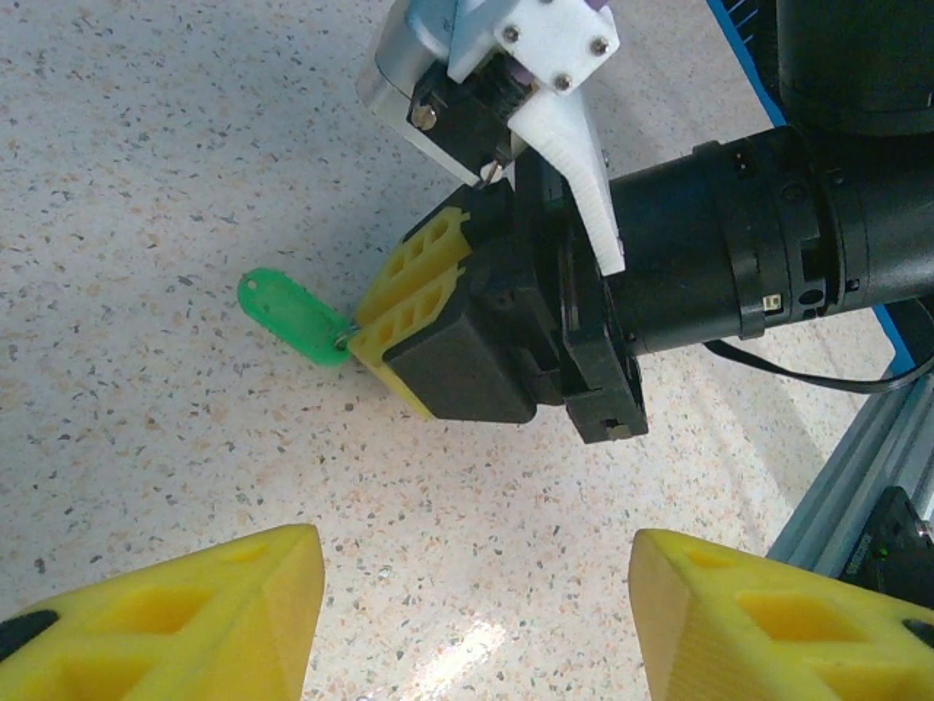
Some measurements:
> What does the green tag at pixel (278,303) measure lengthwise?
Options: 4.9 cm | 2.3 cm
4.9 cm
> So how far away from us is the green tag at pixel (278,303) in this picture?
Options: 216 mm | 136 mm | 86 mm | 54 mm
216 mm
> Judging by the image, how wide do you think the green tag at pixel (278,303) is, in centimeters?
2.1 cm
